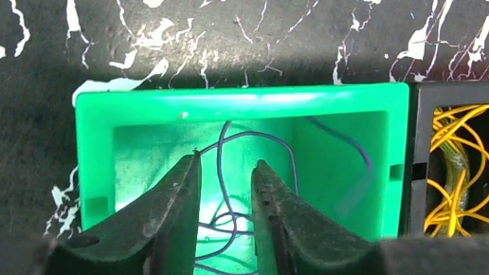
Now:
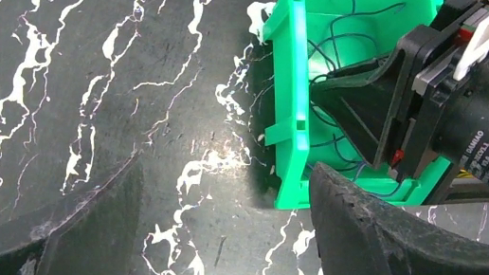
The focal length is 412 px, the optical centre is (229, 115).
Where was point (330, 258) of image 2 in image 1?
on the gripper
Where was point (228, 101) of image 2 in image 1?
hidden
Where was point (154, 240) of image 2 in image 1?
out of view
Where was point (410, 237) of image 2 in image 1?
on the gripper
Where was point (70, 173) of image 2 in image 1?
out of view
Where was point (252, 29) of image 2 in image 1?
hidden
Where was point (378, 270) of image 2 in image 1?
on the gripper
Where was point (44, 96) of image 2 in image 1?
out of view
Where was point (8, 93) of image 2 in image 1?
out of view
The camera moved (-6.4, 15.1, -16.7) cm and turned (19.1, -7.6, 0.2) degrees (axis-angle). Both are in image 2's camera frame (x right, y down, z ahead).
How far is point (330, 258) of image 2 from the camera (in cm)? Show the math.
Same point in image 1: it moves with the camera, so can't triangulate
Depth ~ 11.6 cm
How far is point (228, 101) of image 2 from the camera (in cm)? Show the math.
Same point in image 1: hidden, so can't triangulate
Depth ~ 34.4 cm
